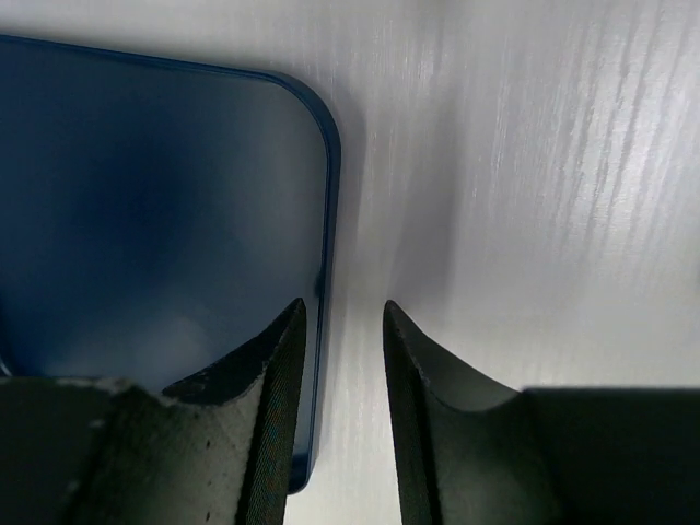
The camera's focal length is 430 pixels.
[request] Which has the larger distance to the camera, the spot at (409, 294) or the spot at (292, 404)?
[reply] spot at (409, 294)
[request] For the spot at (153, 199) and the spot at (445, 508), whose distance to the camera is larger?
[reply] spot at (153, 199)
[request] The spot at (103, 91) is how far from the camera, in inches? No need to be exact.
[reply] 6
